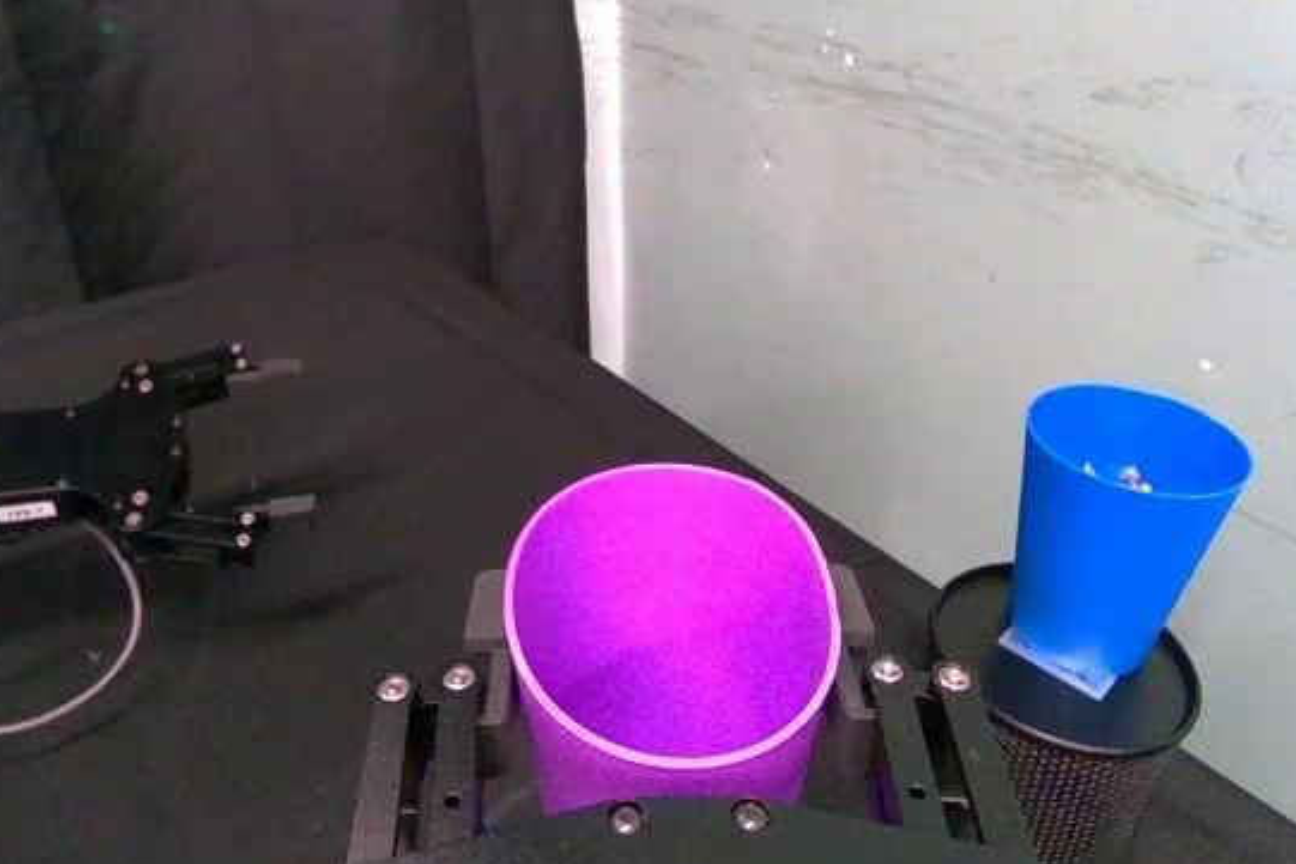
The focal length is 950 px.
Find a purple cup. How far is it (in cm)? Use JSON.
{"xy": [674, 630], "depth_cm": 17.2}
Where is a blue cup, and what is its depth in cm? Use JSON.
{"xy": [1115, 575], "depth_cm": 28.7}
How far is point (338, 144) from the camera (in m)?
0.88
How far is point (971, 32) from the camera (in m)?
0.68
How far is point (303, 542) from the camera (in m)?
0.52
